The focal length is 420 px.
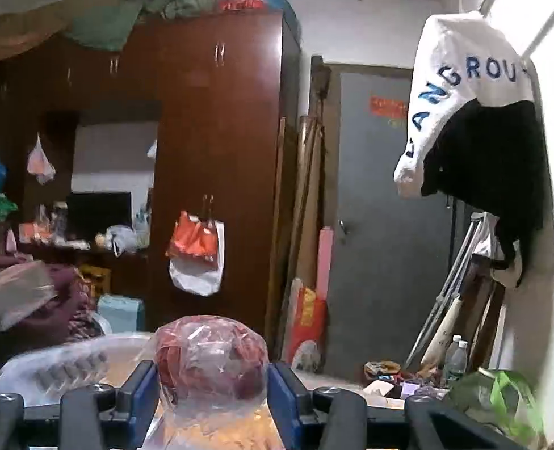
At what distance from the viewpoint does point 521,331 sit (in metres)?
1.139

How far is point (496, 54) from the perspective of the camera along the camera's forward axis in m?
1.150

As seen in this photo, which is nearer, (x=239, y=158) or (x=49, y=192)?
(x=239, y=158)

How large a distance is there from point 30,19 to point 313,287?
3098mm

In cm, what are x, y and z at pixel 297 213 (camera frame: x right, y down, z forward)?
(12.9, -7.5, 264.3)

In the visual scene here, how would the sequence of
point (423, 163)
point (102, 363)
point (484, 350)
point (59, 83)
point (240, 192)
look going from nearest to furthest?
1. point (102, 363)
2. point (423, 163)
3. point (484, 350)
4. point (240, 192)
5. point (59, 83)

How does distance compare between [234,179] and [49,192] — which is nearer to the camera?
[234,179]

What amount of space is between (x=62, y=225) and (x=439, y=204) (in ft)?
8.689

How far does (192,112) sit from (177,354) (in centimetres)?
251.1

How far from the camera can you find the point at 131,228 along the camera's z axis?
278.0cm

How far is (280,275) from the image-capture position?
8.244 feet

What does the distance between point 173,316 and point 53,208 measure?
143.3cm

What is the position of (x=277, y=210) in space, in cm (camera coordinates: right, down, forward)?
(0.5, -8.4, 239.9)

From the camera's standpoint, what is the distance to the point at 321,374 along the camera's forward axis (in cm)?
253.7

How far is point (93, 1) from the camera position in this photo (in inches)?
105.66

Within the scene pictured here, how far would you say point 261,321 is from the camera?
7.737 feet

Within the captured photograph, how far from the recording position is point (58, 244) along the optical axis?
2.703 meters

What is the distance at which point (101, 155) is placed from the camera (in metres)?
3.079

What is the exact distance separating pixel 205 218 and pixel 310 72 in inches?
51.08

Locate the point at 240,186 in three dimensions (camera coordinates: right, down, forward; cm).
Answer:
(-20.6, -21.8, 241.1)

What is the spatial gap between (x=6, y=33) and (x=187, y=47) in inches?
72.75

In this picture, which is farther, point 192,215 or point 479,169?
point 192,215

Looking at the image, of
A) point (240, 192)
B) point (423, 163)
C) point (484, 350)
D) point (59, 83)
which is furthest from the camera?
point (59, 83)
